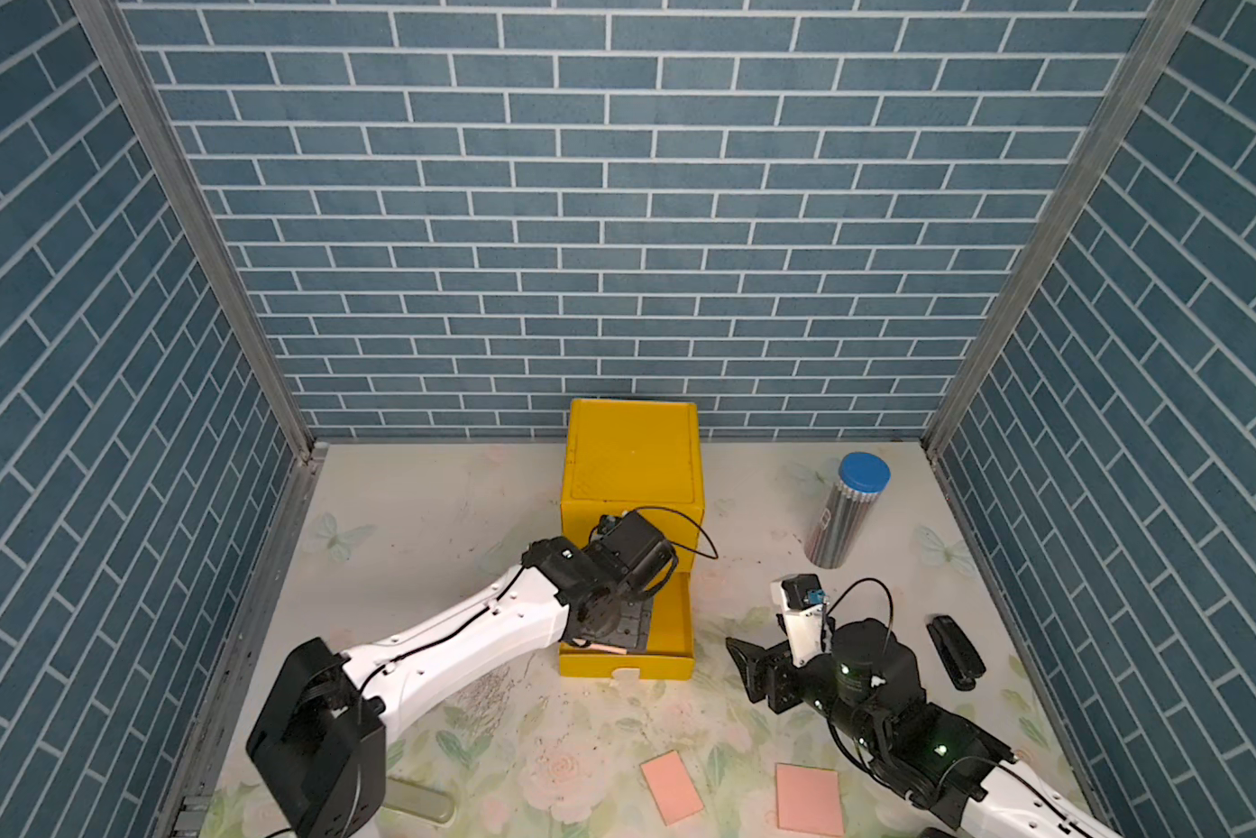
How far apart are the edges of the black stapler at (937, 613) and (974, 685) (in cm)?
10.9
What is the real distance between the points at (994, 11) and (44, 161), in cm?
104.5
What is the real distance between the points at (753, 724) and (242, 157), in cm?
101.9
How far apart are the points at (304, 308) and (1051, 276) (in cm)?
113.2
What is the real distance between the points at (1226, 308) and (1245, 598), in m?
0.30
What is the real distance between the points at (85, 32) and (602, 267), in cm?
66.0
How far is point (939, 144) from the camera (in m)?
0.87
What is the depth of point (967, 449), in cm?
118.9
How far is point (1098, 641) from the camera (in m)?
0.88
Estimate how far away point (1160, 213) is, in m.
0.79
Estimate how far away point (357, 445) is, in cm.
126.2
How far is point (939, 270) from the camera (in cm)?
101.0
